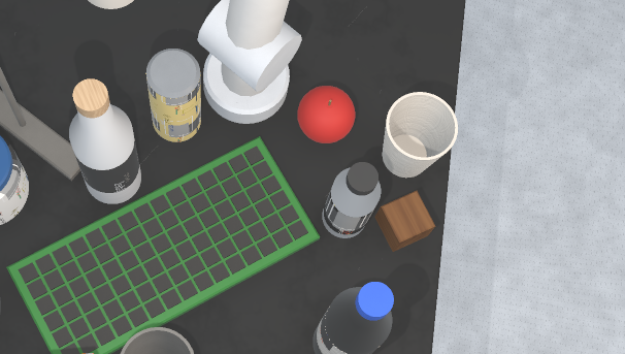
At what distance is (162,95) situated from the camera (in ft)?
3.280

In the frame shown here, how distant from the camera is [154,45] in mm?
1157

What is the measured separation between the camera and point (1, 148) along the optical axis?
100.4cm

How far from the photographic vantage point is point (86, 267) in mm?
1054

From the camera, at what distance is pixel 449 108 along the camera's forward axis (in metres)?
1.067

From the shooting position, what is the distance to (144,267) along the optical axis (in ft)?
3.488

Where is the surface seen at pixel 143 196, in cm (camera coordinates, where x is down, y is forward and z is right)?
(2.1, 108.8, -17.9)

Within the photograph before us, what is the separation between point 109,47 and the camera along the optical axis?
3.775 feet

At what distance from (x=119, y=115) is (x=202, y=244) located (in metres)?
0.187

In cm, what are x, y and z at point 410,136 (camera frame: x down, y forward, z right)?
(-4.5, 114.9, 11.0)

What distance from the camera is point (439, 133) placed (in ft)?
3.617

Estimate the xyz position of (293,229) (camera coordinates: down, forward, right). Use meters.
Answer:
(0.056, 1.089, -0.020)

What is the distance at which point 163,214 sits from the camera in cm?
108.0
